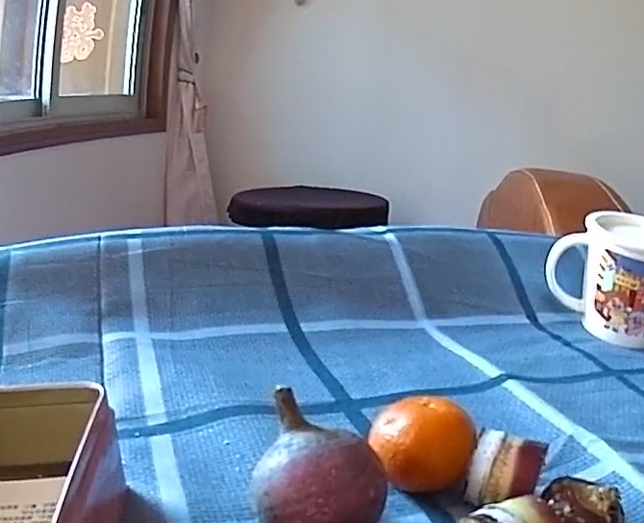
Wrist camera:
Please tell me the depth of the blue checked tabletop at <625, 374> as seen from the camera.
Estimated at 38.4 centimetres.
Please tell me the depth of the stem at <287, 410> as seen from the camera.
Estimated at 20.8 centimetres.
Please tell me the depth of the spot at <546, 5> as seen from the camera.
Estimated at 223.5 centimetres.
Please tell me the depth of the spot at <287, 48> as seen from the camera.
Estimated at 249.6 centimetres.
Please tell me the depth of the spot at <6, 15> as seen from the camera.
Estimated at 147.8 centimetres.
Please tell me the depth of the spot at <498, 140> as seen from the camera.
Estimated at 241.1 centimetres.
